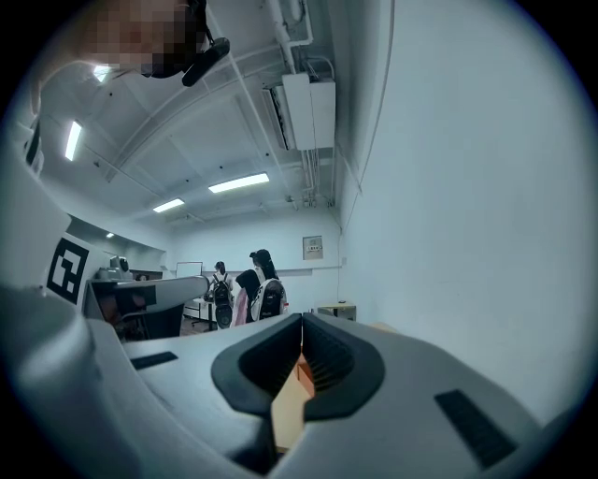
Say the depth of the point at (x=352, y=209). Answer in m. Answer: 1.94
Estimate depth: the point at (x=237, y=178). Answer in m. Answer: 2.13
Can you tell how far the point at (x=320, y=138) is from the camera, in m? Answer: 1.56
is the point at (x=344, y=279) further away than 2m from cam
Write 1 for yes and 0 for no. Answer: 1
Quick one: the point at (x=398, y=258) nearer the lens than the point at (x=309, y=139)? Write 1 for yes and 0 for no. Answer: 1
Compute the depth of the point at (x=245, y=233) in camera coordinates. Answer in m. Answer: 3.51
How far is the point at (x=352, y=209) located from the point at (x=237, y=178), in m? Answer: 1.92
